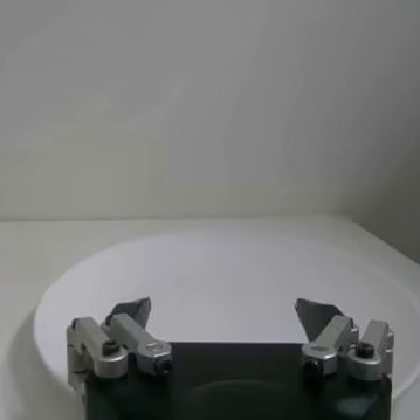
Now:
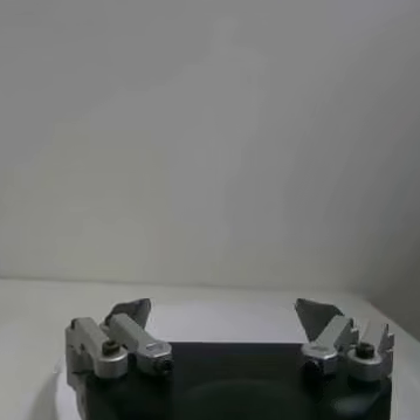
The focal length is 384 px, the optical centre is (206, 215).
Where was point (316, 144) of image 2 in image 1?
[299, 57]
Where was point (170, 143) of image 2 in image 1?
[140, 64]
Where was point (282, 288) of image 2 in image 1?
[268, 213]
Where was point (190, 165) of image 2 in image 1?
[164, 88]
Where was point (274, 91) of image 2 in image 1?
out of view
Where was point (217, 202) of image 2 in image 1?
[196, 128]
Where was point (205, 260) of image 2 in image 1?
[187, 189]
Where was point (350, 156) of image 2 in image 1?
[335, 69]
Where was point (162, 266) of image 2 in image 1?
[143, 198]
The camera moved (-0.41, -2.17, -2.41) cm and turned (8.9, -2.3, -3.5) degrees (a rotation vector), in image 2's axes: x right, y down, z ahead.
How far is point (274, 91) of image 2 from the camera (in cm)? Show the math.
In image 1: out of view, so can't triangulate
Depth by eye ≈ 61.0 cm
